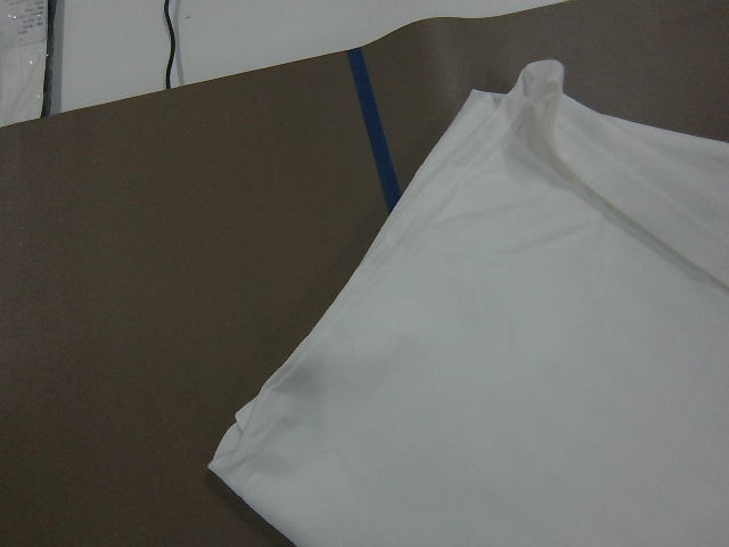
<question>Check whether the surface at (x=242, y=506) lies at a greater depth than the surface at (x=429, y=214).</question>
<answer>nope</answer>
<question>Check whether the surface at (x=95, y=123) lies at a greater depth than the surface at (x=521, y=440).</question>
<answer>yep</answer>
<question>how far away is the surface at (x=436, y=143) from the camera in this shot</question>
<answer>13.3 inches.</answer>
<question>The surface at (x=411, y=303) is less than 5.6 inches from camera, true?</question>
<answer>nope</answer>
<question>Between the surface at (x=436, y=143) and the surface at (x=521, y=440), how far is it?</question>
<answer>Best guess: 7.3 inches.</answer>
